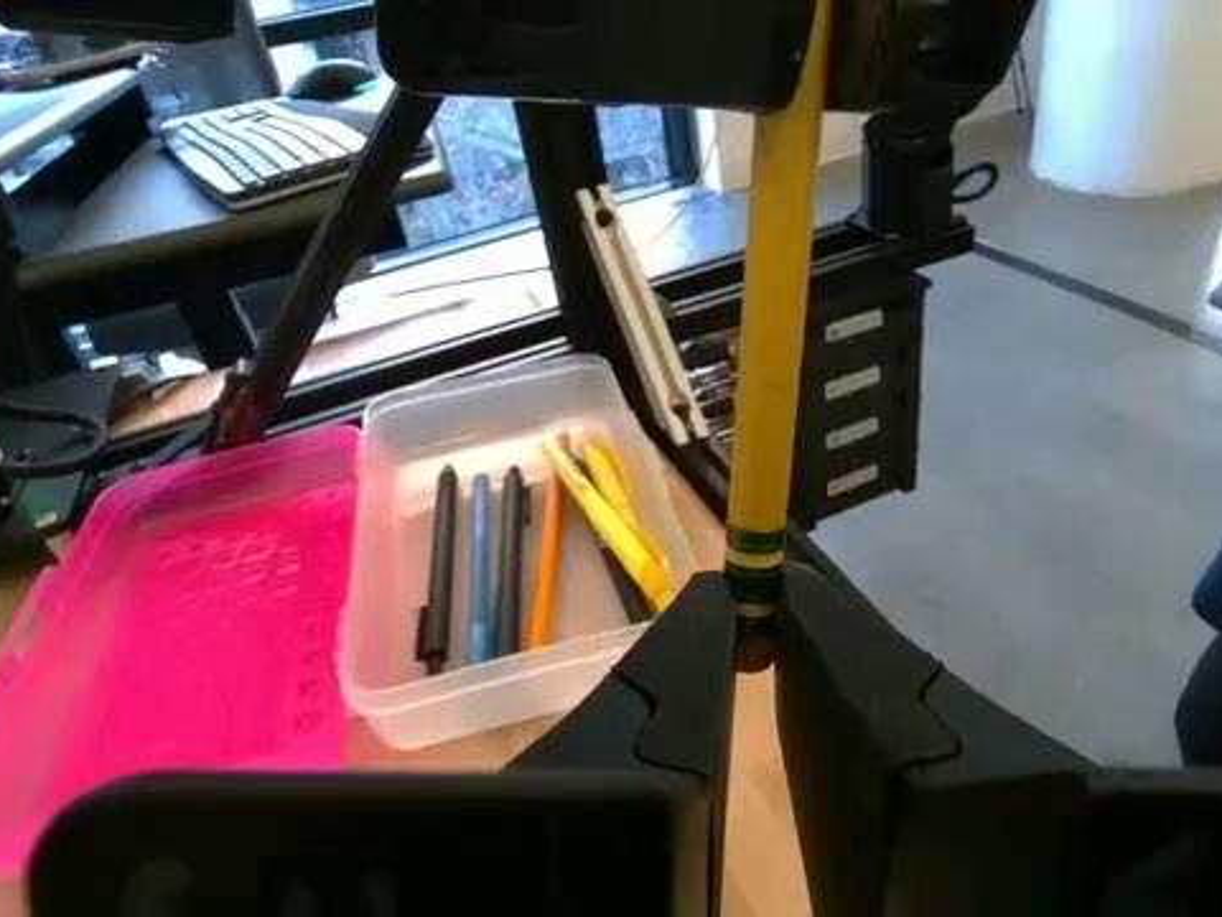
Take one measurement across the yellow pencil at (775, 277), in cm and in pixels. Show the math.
True size ≈ 5.6 cm
Opposite edges: (749, 577), (792, 95)
Size in pixels = sqrt((792 - 749)^2 + (577 - 95)^2) = 484 px
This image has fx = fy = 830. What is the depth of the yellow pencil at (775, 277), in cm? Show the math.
Depth = focal length * true size / size in pixels = 830 * 5.6 / 484 = 9.6 cm
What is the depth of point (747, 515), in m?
0.10
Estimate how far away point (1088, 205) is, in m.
2.38
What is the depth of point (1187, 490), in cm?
135.2
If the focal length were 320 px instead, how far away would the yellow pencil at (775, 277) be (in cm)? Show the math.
Depth = focal length * true size / size in pixels = 320 * 5.6 / 484 = 3.7 cm
